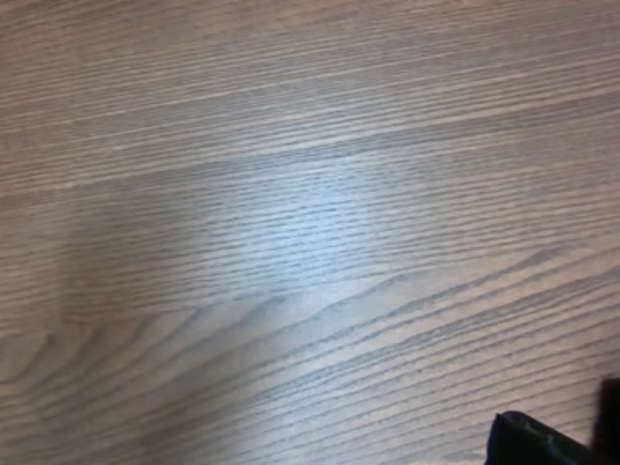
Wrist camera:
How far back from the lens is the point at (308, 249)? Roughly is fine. Depth: 14 inches.
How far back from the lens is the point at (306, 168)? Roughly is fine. Depth: 14 inches.
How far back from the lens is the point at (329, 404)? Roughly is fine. Depth: 13 inches.
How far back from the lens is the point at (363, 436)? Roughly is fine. Depth: 13 inches.
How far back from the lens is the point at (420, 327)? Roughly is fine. Depth: 14 inches.
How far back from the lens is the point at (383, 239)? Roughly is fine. Depth: 14 inches.
